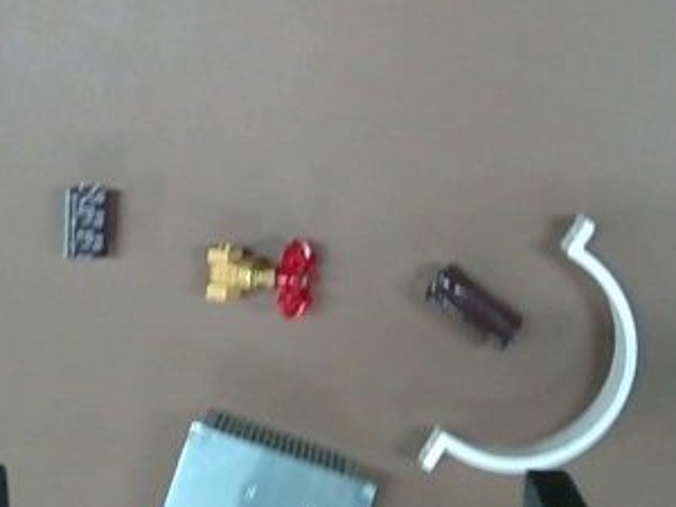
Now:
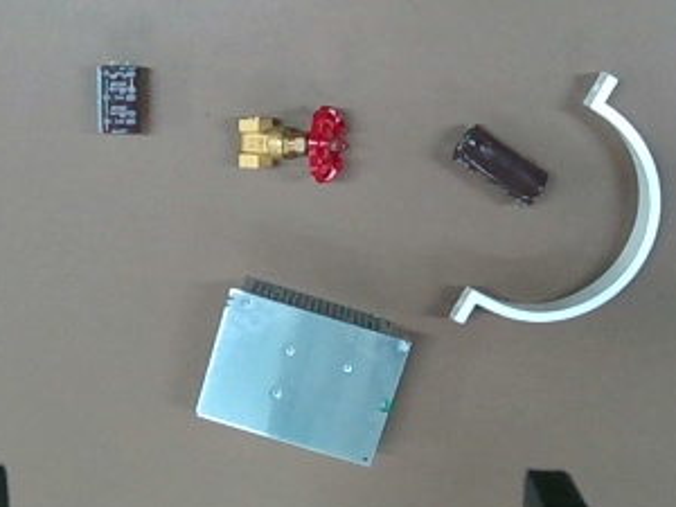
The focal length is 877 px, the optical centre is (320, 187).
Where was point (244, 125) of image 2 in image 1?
[214, 254]
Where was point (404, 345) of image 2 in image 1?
[369, 490]
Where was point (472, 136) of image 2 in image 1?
[446, 276]
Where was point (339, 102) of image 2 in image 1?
[312, 235]
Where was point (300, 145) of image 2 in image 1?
[270, 278]
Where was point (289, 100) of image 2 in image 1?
[261, 229]
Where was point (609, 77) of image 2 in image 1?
[587, 222]
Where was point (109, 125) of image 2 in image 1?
[75, 249]
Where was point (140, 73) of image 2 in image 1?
[110, 196]
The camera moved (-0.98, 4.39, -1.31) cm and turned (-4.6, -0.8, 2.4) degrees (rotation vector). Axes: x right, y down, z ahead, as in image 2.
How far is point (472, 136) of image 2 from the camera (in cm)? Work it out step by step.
Same point in image 1: (446, 276)
Lens distortion: small
Corrected for the turn = (446, 276) rotated by (4.6, 0.8, -2.4) degrees = (460, 200)
Parallax in y = 200 - 136 = 64 px
Pixels from centre = 200 - 187 = 13 px
Depth = (focal length * move down - pixels from centre * move ahead) / parallax = (877 * 4.39 - 13 * (-1.31)) / 64 = (3850.03 - (-17.03)) / 64 = 3867.06 / 64 = 60.4 cm
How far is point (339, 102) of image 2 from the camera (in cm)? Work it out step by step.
Same point in image 1: (312, 235)
Lens distortion: small
Corrected for the turn = (312, 235) rotated by (4.6, 0.8, -2.4) degrees = (325, 165)
Parallax in y = 165 - 102 = 63 px
Pixels from centre = 165 - 187 = -22 px
Depth = (focal length * move down - pixels from centre * move ahead) / parallax = (877 * 4.39 - (-22) * (-1.31)) / 63 = (3850.03 - 28.82) / 63 = 3821.21 / 63 = 60.7 cm
